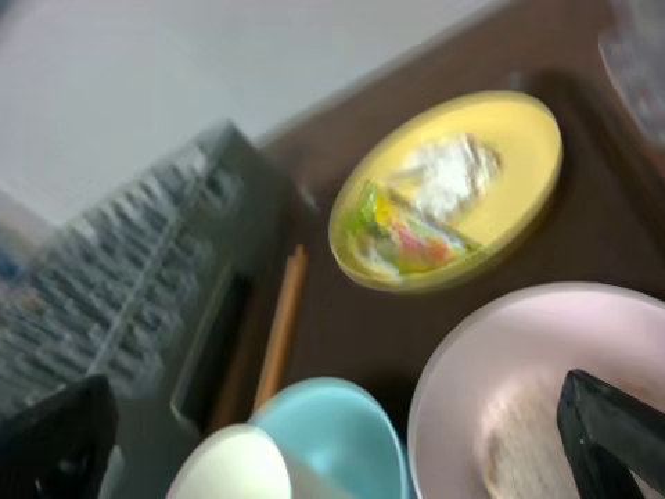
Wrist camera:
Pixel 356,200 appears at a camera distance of 40 centimeters.
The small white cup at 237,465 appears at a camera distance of 20 centimeters.
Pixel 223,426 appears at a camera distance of 35 centimeters.
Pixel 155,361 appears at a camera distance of 35 centimeters.
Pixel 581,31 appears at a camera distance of 39 centimeters.
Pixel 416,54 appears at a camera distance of 57 centimeters.
